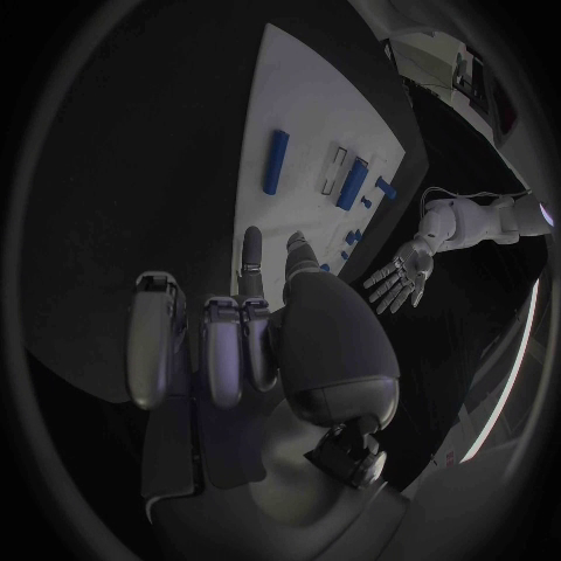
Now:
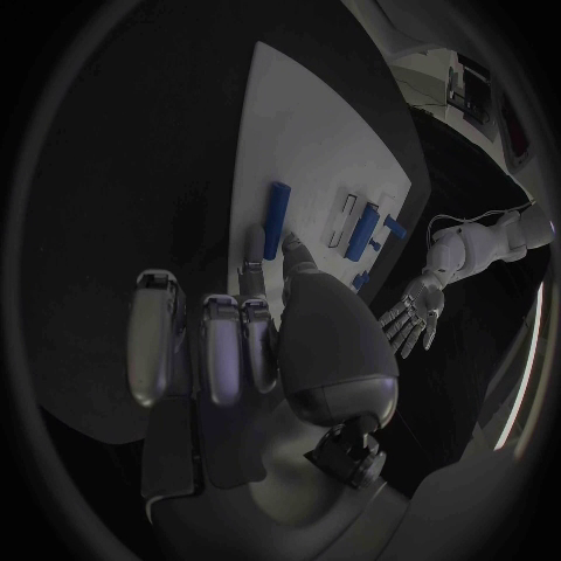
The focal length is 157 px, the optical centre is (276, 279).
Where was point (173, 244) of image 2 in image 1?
[193, 175]
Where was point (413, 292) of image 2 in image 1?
[403, 254]
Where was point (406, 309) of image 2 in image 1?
[396, 269]
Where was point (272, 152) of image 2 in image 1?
[275, 107]
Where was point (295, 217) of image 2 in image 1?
[292, 163]
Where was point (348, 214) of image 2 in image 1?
[340, 165]
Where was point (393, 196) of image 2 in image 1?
[385, 160]
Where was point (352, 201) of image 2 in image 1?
[342, 154]
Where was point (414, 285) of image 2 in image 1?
[405, 248]
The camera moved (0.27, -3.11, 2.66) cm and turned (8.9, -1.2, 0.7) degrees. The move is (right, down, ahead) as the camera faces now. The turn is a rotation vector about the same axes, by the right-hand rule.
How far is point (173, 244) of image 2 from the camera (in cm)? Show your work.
Same point in image 1: (193, 175)
Lens distortion: too large to triangulate
Depth ~ 9.2 cm
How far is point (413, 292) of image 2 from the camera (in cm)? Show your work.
Same point in image 1: (403, 254)
Lens distortion: too large to triangulate
Depth ~ 28.5 cm
